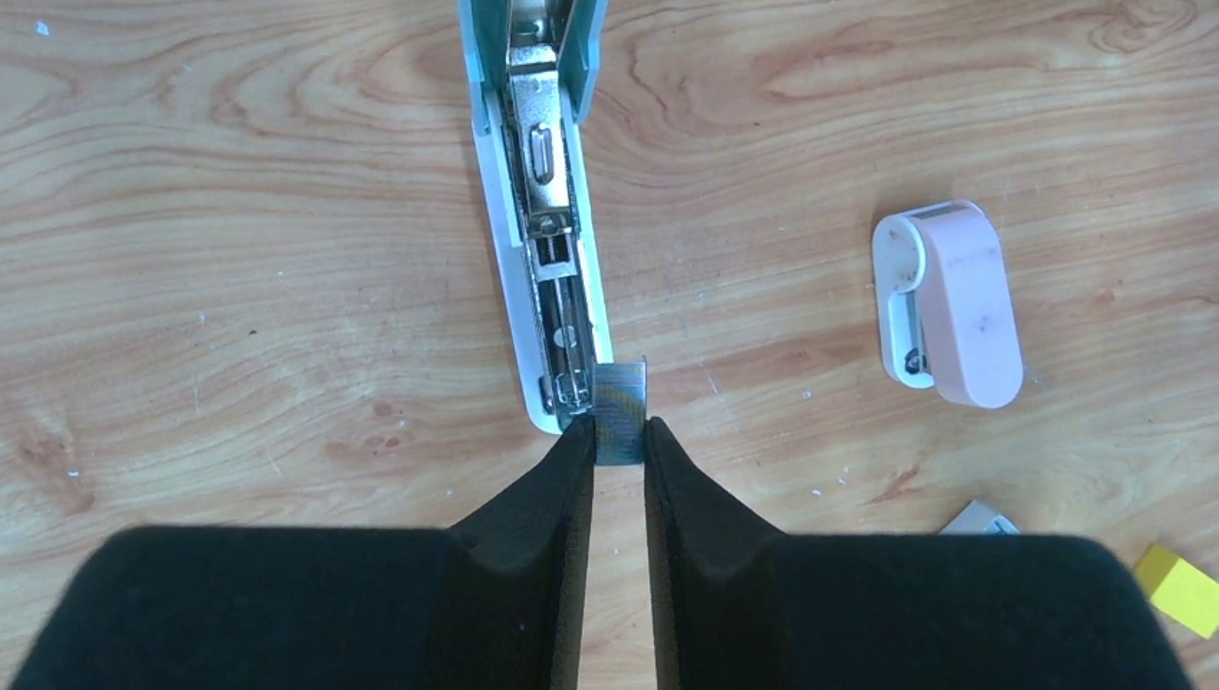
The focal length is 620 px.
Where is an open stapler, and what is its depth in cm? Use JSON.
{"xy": [539, 216], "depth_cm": 16.1}
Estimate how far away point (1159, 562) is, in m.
0.279
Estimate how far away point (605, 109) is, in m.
0.187
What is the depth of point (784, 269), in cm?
21.3
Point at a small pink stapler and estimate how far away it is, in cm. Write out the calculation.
Location: (949, 302)
Opposite edges: (924, 207), (961, 405)
Apparent size = sqrt((961 - 924)**2 + (405 - 207)**2) = 201 px
True size ~ 6.5 cm
Distance from the camera = focal length * true size / apparent size = 620 * 6.5 / 201 = 20.0 cm
